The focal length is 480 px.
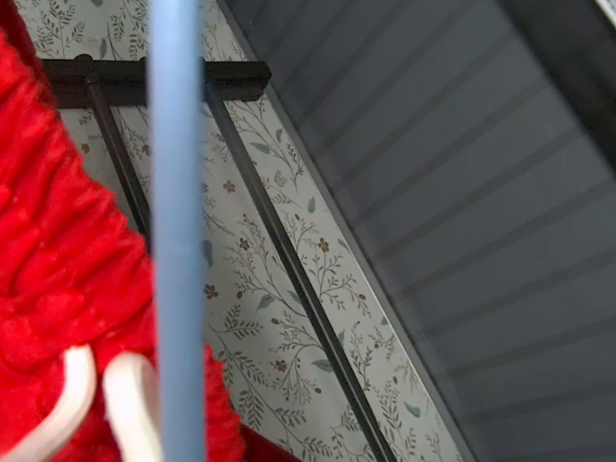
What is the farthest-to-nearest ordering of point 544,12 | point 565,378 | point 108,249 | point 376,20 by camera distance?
point 376,20, point 565,378, point 544,12, point 108,249

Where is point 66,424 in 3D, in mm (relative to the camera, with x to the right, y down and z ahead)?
(-40, 30, 70)

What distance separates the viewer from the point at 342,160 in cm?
71.1

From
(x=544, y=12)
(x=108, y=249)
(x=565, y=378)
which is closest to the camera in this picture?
(x=108, y=249)

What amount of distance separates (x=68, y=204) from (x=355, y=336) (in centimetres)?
54.5

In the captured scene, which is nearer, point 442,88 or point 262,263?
point 262,263

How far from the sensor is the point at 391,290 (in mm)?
693

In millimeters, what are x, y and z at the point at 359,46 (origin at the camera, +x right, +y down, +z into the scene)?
(58, -220, 662)

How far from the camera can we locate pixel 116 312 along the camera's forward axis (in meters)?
0.079

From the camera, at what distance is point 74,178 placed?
0.256ft

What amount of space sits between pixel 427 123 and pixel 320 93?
0.548 ft

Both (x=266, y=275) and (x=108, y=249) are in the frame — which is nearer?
(x=108, y=249)

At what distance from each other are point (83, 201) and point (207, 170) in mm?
508

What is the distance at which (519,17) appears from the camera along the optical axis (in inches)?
21.38

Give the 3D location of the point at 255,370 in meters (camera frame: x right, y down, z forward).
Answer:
(-0.057, 0.136, 0.487)

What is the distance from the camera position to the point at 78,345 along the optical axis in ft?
0.258

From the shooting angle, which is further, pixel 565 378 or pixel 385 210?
pixel 385 210

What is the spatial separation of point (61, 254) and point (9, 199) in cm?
1.3

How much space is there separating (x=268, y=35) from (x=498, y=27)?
335 millimetres

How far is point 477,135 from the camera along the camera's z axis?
23.17 inches

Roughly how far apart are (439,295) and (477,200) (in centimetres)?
12.3

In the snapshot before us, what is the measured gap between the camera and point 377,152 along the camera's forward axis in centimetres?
67.2

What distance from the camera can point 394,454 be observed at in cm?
55.0
